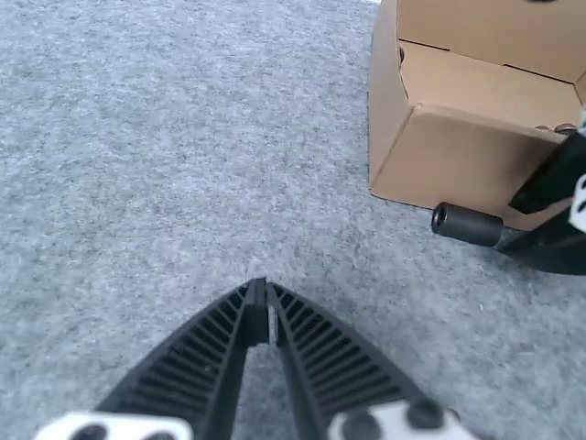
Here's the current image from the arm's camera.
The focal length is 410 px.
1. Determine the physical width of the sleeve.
0.7in
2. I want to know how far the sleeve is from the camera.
9.0in
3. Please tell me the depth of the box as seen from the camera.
7.9in
